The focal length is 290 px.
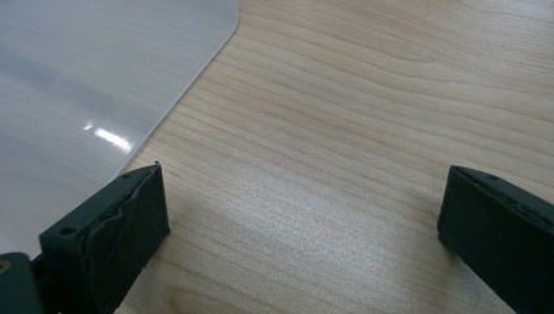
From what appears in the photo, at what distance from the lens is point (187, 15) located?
0.478ft

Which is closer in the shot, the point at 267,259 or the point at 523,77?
the point at 267,259

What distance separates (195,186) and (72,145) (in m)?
0.05

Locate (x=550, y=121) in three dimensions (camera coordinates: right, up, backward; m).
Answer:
(0.114, 0.015, -0.118)

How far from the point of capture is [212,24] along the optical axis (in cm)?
14.3

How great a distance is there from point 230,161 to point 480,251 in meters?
0.08

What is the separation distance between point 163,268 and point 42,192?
5.5cm

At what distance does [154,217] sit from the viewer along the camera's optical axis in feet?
0.25

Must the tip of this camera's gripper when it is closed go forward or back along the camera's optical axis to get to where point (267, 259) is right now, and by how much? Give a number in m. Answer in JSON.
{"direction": "back", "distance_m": 0.019}

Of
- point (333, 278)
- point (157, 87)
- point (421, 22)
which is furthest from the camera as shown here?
point (421, 22)

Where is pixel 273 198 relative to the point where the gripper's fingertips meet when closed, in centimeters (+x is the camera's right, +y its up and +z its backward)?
(-1.0, -0.8, 0.9)

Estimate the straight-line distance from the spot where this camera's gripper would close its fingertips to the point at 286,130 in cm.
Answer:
1.8

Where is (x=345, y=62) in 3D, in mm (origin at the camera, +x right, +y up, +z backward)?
(32, 44, -132)

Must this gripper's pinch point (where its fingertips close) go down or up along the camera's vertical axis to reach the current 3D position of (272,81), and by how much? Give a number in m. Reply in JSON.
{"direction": "up", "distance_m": 0.040}

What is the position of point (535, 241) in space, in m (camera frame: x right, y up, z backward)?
(0.053, -0.017, -0.058)

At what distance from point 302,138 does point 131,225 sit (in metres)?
0.07

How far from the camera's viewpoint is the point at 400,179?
106 mm

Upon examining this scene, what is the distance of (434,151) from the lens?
0.366 ft

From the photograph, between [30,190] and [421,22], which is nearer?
[30,190]

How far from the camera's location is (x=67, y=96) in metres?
0.12

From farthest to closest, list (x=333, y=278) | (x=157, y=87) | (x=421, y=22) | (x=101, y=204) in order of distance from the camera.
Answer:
(x=421, y=22)
(x=157, y=87)
(x=333, y=278)
(x=101, y=204)

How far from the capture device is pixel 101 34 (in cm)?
13.9

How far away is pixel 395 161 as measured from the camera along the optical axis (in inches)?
4.32

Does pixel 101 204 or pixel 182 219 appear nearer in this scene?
pixel 101 204

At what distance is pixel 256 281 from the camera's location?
0.297ft

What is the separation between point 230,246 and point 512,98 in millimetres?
134

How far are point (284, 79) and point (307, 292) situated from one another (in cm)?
8.7
